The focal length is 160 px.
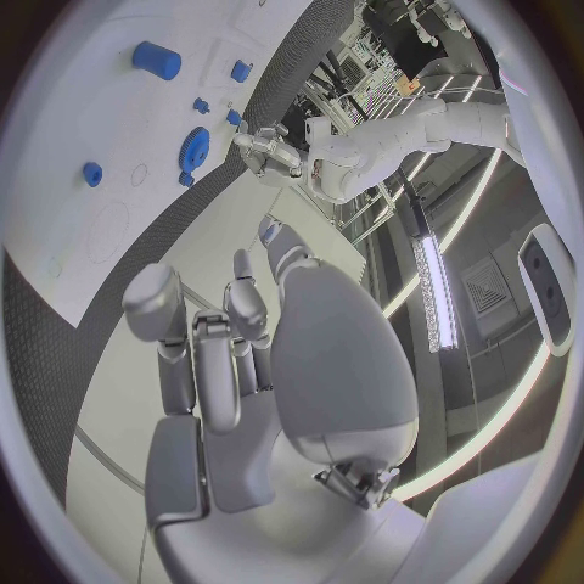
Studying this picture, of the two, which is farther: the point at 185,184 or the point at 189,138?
the point at 185,184

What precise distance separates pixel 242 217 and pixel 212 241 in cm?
28.6

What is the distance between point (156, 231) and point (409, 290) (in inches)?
75.53

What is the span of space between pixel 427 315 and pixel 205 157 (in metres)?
0.753

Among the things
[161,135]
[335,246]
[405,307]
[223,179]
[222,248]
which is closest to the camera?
[161,135]

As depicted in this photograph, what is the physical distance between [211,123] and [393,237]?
3.383 meters

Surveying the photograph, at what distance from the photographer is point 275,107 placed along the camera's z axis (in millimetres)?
404

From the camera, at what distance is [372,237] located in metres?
3.117

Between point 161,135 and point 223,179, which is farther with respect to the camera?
point 223,179

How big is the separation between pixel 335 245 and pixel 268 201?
0.689 meters

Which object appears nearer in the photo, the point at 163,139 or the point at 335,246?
the point at 163,139

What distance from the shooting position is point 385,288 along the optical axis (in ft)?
8.359

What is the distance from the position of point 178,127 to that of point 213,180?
274mm

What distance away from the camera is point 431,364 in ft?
5.194

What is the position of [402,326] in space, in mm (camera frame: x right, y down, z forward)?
(1740, 417, 2113)

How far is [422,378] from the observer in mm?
1662

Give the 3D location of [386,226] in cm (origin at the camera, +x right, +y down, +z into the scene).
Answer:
(204.7, -107.1, 292.9)

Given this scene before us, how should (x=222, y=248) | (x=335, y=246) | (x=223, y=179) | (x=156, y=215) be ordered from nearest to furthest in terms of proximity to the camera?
1. (x=156, y=215)
2. (x=223, y=179)
3. (x=222, y=248)
4. (x=335, y=246)

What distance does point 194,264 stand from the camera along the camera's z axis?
0.994 m

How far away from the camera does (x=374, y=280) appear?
267.0cm

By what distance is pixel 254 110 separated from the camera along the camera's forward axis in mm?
309

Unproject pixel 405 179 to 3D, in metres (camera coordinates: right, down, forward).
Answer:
(0.540, -0.409, 0.566)

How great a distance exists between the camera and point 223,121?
0.226m
